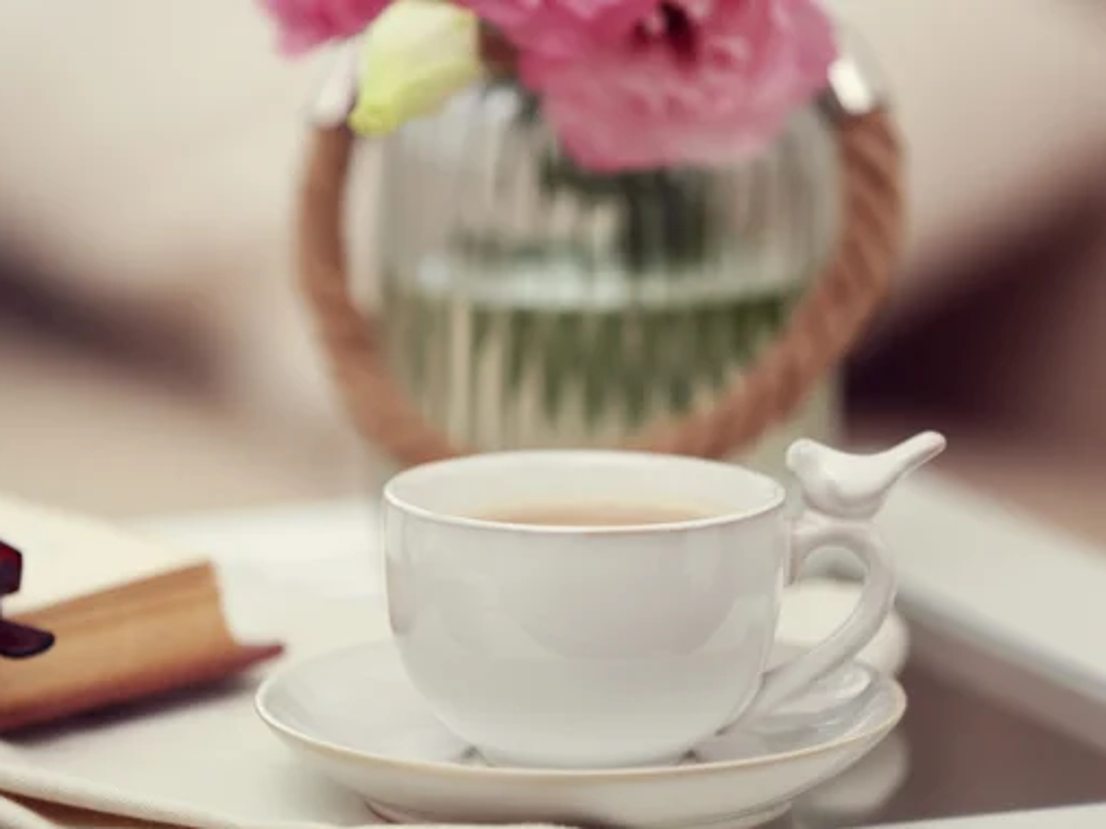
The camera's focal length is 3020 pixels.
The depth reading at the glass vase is 103 cm.
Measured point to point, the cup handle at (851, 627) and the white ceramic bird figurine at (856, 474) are 4 cm apart.
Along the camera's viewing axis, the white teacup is 70 cm out.
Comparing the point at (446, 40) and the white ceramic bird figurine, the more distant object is the point at (446, 40).
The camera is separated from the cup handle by 74 cm.
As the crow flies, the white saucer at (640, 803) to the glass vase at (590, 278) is 36 cm.
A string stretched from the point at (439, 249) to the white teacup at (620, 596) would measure 38 cm.
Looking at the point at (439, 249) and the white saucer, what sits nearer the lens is the white saucer.
